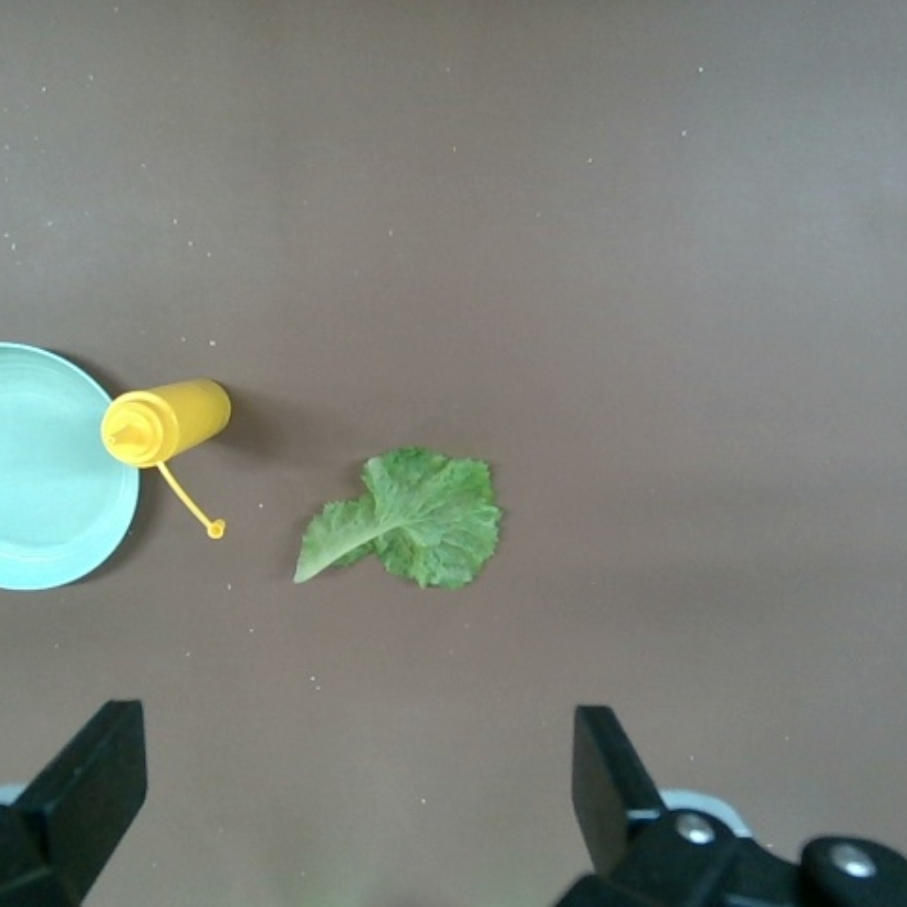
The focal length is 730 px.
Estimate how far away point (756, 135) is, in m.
0.549
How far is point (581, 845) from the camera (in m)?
0.659
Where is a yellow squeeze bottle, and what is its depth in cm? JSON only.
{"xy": [148, 426], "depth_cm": 43.8}
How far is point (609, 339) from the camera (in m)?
0.577
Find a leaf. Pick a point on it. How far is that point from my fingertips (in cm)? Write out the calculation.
Where the fingertips would meet: at (366, 723), depth: about 16.4 cm
Leaf: at (429, 514), depth: about 58.4 cm
Ahead = object depth - fingertip depth = 58.4 - 16.4 = 42.0 cm
Right of the fingertips: about 2.3 cm
Down from the fingertips: about -1.4 cm
Straight-line distance = sqrt(ahead^2 + right^2 + down^2) = sqrt(42.0^2 + 2.3^2 + (-1.4)^2) = 42.1 cm
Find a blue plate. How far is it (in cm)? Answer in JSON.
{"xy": [8, 490], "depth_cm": 59.2}
